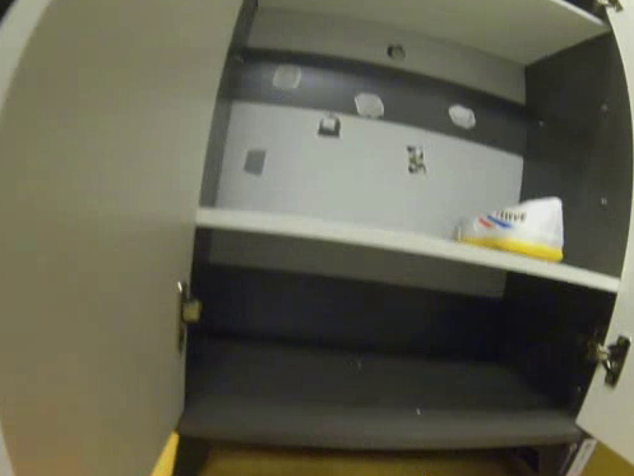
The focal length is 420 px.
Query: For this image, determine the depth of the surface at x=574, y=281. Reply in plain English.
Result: I'd estimate 13.7 in.
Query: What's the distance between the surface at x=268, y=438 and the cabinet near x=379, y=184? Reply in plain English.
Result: I get 18.1 in.
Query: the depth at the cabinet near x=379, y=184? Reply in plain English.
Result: It's 24.9 in away.
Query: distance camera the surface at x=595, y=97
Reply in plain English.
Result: That's 17.5 in.
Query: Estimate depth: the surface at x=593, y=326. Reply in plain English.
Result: Somewhere near 15.1 in.
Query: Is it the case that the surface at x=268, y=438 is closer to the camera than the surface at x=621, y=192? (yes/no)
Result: yes
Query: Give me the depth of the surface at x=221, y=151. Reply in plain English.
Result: It's roughly 22.0 in from the lens.
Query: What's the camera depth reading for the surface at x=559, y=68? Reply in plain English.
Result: Roughly 20.8 in from the viewpoint.
